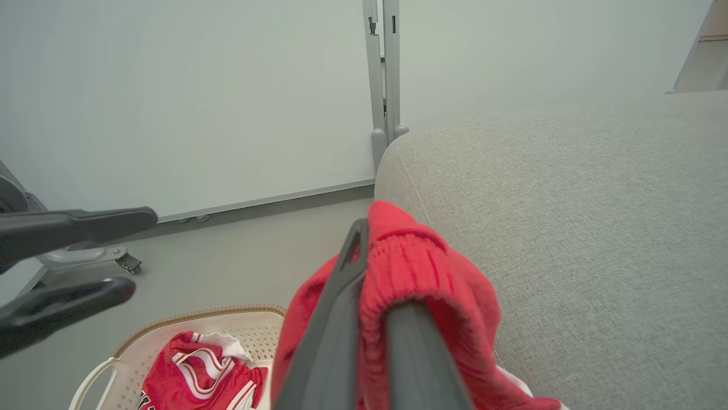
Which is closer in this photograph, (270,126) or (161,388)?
(161,388)

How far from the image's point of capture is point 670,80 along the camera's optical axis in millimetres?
853

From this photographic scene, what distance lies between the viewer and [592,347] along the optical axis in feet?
0.60

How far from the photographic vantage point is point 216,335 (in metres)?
0.48

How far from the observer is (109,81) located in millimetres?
607

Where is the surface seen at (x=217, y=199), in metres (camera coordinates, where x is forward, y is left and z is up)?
(0.824, 0.428, 0.016)

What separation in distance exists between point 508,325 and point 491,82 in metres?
0.74

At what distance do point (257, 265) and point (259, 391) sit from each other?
0.32 metres

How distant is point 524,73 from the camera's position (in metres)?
0.77

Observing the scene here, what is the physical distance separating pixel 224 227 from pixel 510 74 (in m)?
0.94

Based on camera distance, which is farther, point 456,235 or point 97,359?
point 97,359

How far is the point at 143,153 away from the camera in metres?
0.71

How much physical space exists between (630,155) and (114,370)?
29.67 inches

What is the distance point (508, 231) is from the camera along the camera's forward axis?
0.891 ft

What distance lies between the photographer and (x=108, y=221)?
13.2 cm

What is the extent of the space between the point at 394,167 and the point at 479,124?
0.499 feet

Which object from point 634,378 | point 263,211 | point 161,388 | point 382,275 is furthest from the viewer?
point 263,211

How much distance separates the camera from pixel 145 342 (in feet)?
1.47

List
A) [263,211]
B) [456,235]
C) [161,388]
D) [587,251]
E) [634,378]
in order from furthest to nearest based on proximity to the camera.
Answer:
[263,211]
[161,388]
[456,235]
[587,251]
[634,378]

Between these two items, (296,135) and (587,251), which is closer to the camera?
(587,251)

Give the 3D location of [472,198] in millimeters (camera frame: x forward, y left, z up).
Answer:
(320, -122, 7)

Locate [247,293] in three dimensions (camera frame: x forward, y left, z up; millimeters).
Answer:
(671, 276, -211)

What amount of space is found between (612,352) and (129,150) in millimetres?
946
